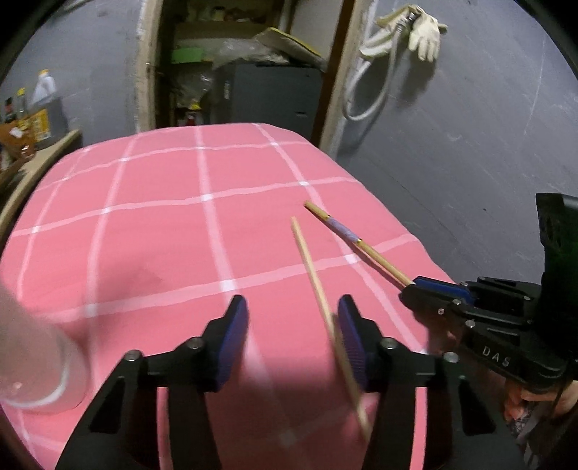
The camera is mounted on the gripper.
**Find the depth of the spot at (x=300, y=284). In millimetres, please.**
about 157 mm

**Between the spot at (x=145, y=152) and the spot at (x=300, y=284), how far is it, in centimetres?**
about 26.0 cm

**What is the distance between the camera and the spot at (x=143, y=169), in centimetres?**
about 20.8 cm

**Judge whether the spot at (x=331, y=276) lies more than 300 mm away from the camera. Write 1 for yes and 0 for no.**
0

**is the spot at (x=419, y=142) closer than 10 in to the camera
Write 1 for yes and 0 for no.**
0

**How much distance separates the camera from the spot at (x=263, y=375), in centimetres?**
about 10.9 cm

